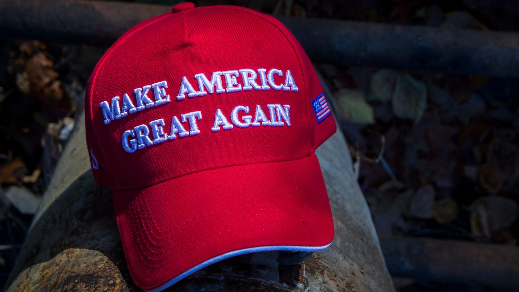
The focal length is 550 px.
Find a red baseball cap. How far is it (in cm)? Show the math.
Position in the image: (210, 140)
Endpoints: (193, 5), (220, 259)
Span in pixels = sqrt((220 - 193)^2 + (259 - 5)^2) = 255 px
Real span: about 20.3 cm
Distance from the camera = focal length * real span / span in pixels = 550 * 20.3 / 255 = 43.8 cm
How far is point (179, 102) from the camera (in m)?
0.43
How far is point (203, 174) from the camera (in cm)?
43.3
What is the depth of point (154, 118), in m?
0.43
